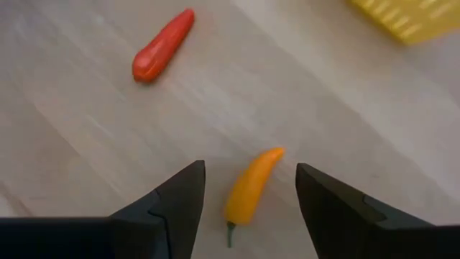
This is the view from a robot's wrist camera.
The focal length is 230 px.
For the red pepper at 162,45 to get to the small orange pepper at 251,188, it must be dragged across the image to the right.
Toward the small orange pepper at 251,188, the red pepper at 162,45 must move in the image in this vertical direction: down.
